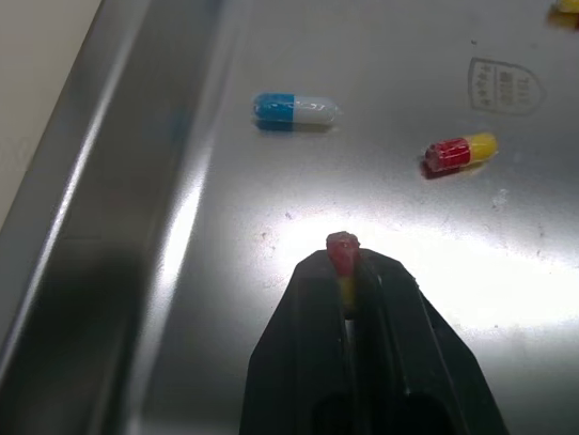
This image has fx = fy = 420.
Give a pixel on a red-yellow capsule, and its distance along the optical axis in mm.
<343, 250>, 94 millimetres

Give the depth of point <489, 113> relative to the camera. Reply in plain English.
Roughly 121 millimetres from the viewpoint.

